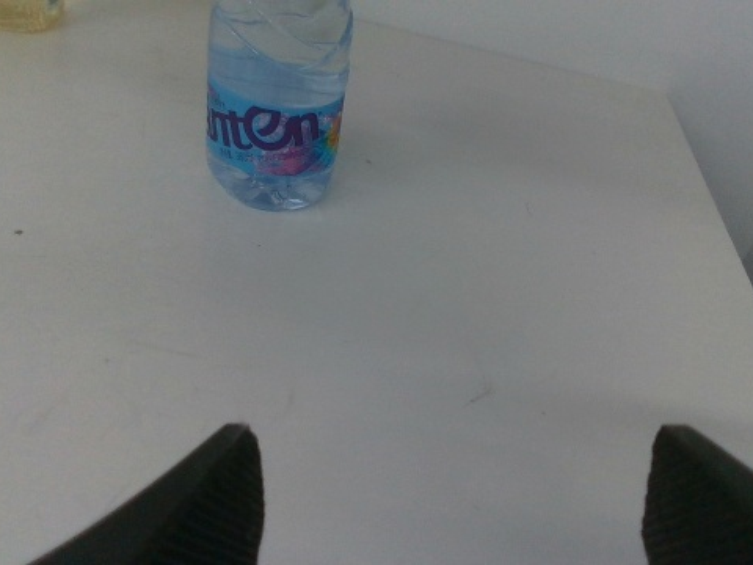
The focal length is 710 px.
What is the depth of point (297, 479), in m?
0.256
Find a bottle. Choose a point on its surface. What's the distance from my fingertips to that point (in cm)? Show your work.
Where the fingertips would meet: pixel (461, 470), depth: about 11.9 cm
Bottle: pixel (281, 40), depth: about 31.9 cm
Forward = object depth - fingertip depth = 31.9 - 11.9 = 20.0 cm
Right of the fingertips: about -7.0 cm
Down from the fingertips: about -14.0 cm
Distance = sqrt(forward^2 + right^2 + down^2) = sqrt(20.0^2 + (-7.0)^2 + (-14.0)^2) = 25.4 cm
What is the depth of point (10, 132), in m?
0.367
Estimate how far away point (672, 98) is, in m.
0.614
